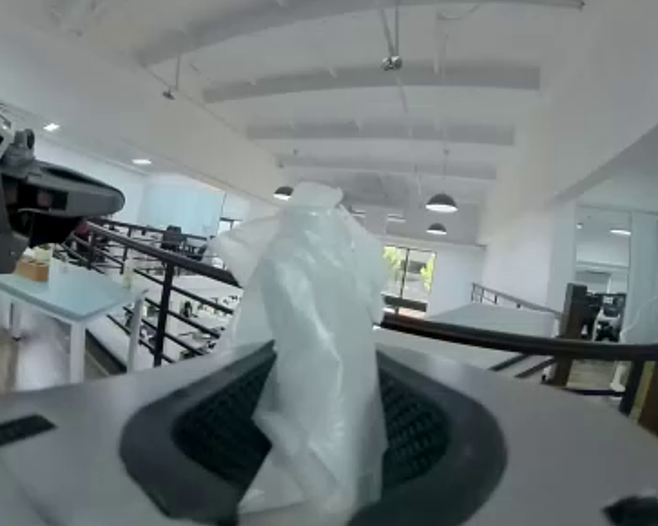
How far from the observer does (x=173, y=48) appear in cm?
254.8

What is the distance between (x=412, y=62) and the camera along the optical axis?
2709 millimetres

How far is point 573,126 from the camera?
1819 mm

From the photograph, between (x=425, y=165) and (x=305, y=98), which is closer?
(x=305, y=98)

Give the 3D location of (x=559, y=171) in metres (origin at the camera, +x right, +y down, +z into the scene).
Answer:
(2.357, -0.804, 2.201)

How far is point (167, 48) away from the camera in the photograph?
2.575m

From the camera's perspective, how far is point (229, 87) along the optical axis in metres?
3.809

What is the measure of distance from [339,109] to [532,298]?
412.4 cm

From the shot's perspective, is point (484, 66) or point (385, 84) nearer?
point (484, 66)

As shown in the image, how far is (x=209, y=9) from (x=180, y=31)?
2.105 ft

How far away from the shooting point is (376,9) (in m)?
1.743

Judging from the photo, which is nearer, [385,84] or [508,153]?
[385,84]

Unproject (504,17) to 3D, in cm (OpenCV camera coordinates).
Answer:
(173.7, -222.2, 167.0)

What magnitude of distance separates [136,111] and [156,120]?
0.373 meters

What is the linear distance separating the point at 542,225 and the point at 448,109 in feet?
7.131

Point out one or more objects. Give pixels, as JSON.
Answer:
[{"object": "tissue", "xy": [316, 354]}]

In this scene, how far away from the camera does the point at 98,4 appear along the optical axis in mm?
1477

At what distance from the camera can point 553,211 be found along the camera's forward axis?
9.214ft
